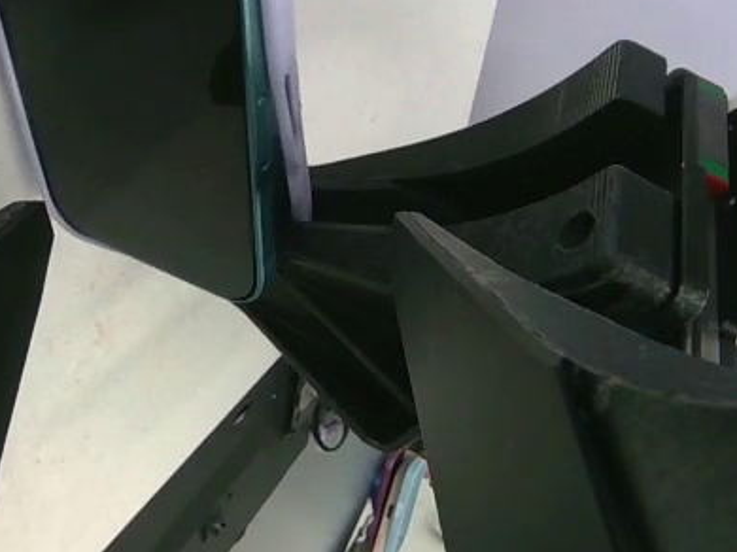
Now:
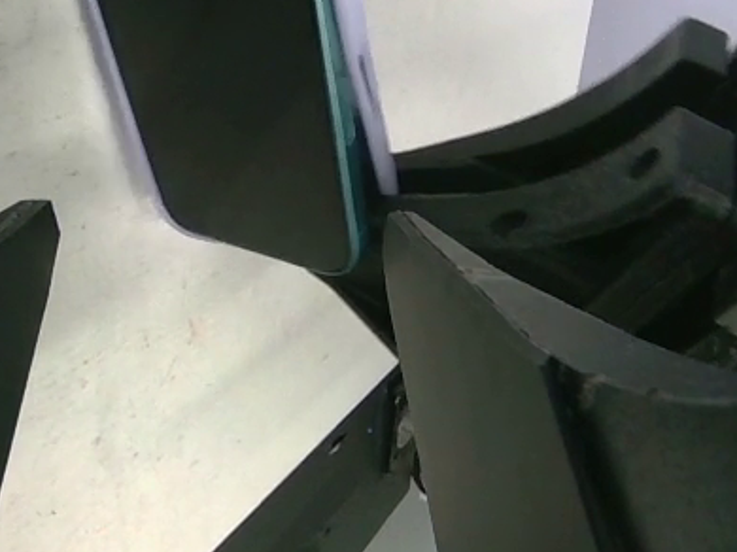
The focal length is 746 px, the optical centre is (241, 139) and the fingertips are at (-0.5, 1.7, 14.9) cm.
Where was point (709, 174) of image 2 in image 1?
[647, 255]
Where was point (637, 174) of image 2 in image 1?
[571, 244]
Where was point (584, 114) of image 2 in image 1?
[511, 141]
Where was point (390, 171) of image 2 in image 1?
[305, 195]
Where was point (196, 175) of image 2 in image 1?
[97, 186]
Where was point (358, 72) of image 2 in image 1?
[281, 93]
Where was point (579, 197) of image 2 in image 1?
[507, 252]
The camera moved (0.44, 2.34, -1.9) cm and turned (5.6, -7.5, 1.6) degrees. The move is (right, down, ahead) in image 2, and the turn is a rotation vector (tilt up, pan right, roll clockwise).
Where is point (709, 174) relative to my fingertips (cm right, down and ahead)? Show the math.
Match in image 1: (647, 255)
Lens distortion: small
Corrected for the turn = (647, 255) rotated by (-5.6, 7.5, -1.6) degrees = (799, 331)
Shift in y = 331 - 174 = 157 px
Pixels from centre = 331 - 139 = 192 px
Depth = (focal length · move down - pixels from centre · move ahead) / shift = (746 · 2.34 - 192 · (-1.9)) / 157 = (1745.64 - (-364.8)) / 157 = 2110.44 / 157 = 13.4 cm
Right of the camera = (x - centre x) · depth / focal length = (709 - 241) · 13.4 / 746 = 8.4 cm
Down from the camera = (y - centre y) · depth / focal length = (174 - 139) · 13.4 / 746 = 0.6 cm
From the fingertips = (right, down, depth) - fingertips = (8.4, 0.6, 13.4) - (-0.5, 1.7, 14.9) = (8.9, -1.1, -1.5) cm
Between the fingers? no
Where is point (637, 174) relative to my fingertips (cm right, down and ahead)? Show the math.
Match in image 1: (571, 244)
Lens distortion: small
Corrected for the turn = (571, 244) rotated by (-5.6, 7.5, -1.6) degrees = (708, 319)
Shift in y = 319 - 174 = 145 px
Pixels from centre = 319 - 139 = 180 px
Depth = (focal length · move down - pixels from centre · move ahead) / shift = (746 · 2.34 - 180 · (-1.9)) / 145 = (1745.64 - (-342)) / 145 = 2087.64 / 145 = 14.4 cm
Right of the camera = (x - centre x) · depth / focal length = (637 - 241) · 14.4 / 746 = 7.6 cm
Down from the camera = (y - centre y) · depth / focal length = (174 - 139) · 14.4 / 746 = 0.7 cm
From the fingertips = (right, down, depth) - fingertips = (7.6, 0.7, 14.4) - (-0.5, 1.7, 14.9) = (8.1, -1.0, -0.5) cm
Between the fingers? no
